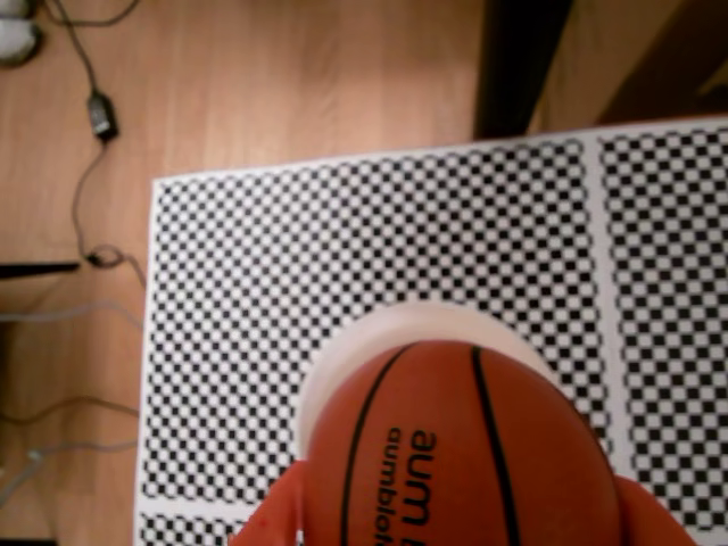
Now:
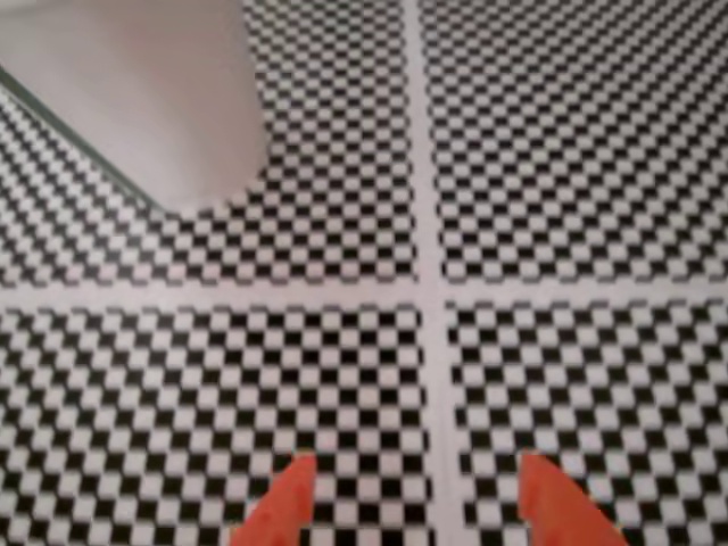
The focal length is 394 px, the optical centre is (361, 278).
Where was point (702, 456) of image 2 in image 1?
out of view
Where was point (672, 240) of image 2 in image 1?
out of view
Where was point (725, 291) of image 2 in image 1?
out of view
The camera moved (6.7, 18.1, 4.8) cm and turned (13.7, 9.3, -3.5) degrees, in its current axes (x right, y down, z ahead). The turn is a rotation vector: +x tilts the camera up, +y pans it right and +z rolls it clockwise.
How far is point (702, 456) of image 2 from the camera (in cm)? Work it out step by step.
Match in image 1: out of view, so can't triangulate
Estimated depth ≈ 11.6 cm
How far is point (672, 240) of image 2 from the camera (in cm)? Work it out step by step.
Match in image 1: out of view, so can't triangulate
Estimated depth ≈ 14.1 cm
